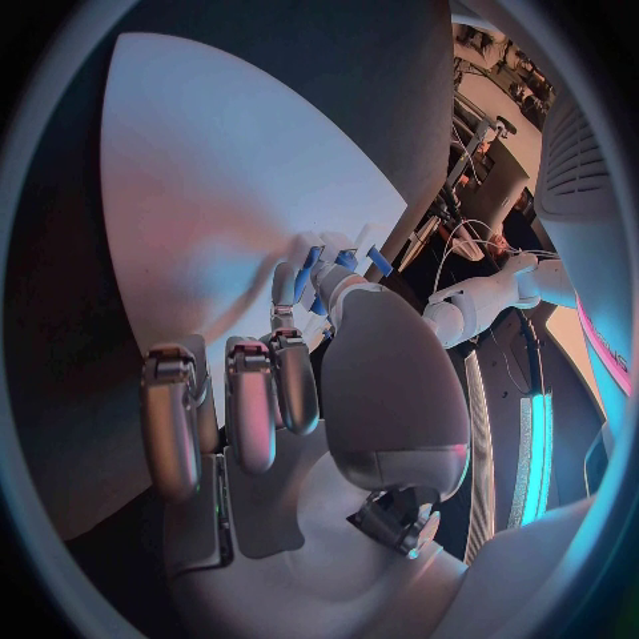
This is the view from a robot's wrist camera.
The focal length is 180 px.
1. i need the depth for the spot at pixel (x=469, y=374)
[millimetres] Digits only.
2368
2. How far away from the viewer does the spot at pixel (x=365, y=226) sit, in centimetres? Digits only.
20.9
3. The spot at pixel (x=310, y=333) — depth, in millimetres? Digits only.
336
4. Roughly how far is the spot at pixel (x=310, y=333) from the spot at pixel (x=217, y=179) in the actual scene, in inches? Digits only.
11.2
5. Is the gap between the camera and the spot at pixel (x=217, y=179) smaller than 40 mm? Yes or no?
No.
